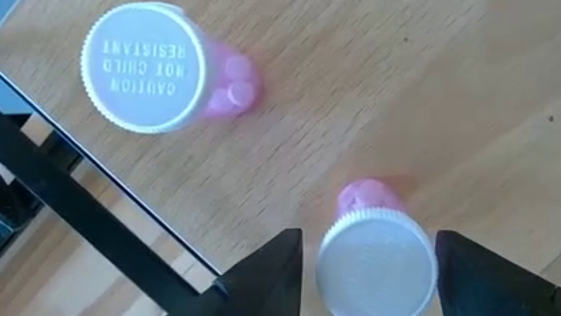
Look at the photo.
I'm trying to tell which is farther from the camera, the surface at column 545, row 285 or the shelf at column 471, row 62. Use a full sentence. Of the surface at column 545, row 285 and the shelf at column 471, row 62, the more remote from the camera is the shelf at column 471, row 62.
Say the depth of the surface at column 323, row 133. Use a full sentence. Looking through the camera, the surface at column 323, row 133 is about 0.152 meters away.
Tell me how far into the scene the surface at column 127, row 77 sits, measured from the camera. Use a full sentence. The image puts the surface at column 127, row 77 at a depth of 0.096 meters.
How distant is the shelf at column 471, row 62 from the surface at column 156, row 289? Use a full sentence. Between the surface at column 156, row 289 and the shelf at column 471, row 62, the distance is 0.121 meters.
